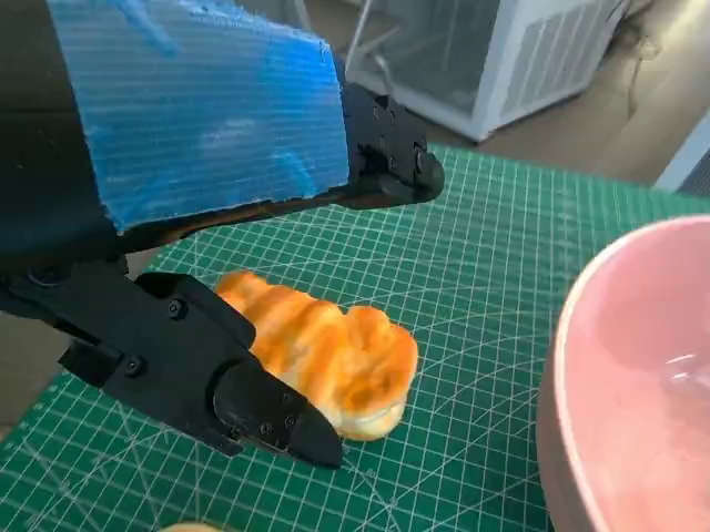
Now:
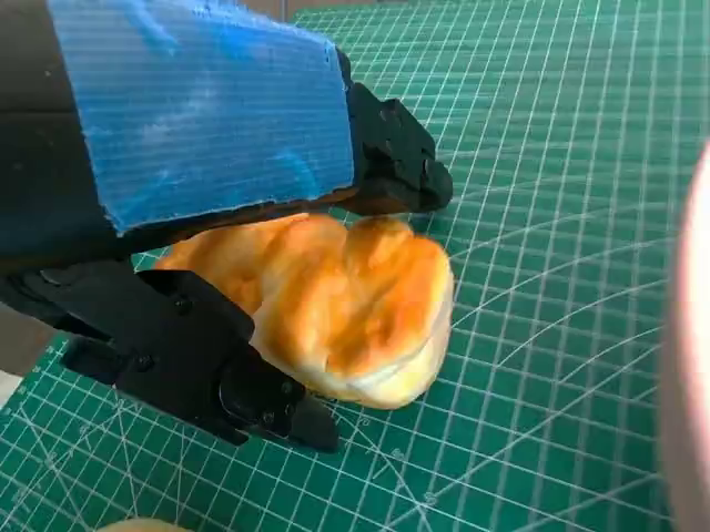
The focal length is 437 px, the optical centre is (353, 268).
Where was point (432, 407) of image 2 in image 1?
[392, 440]
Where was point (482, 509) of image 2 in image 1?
[428, 506]
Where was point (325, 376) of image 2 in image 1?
[339, 413]
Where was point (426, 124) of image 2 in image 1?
[380, 234]
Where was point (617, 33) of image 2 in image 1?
[503, 191]
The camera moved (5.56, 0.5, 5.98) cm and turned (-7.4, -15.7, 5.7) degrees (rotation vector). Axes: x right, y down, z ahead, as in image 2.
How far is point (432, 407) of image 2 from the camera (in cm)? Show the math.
In image 1: (392, 440)
Lens distortion: small
Corrected for the turn = (392, 440) rotated by (7.4, 15.7, -5.7) degrees = (530, 376)
Shift in x = 530 - 432 = 98 px
Pixels from centre = 530 - 353 = 177 px
Depth = (focal length × move right - pixels from centre × move ahead) / shift = (437 × 5.56 - 177 × 5.98) / 98 = (2429.72 - 1058.46) / 98 = 1371.26 / 98 = 14.0 cm
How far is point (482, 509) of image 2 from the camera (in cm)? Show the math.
In image 1: (428, 506)
Lens distortion: small
Corrected for the turn = (428, 506) rotated by (7.4, 15.7, -5.7) degrees = (574, 441)
Shift in x = 574 - 482 = 92 px
Pixels from centre = 574 - 353 = 221 px
Depth = (focal length × move right - pixels from centre × move ahead) / shift = (437 × 5.56 - 221 × 5.98) / 92 = (2429.72 - 1321.58) / 92 = 1108.14 / 92 = 12.0 cm
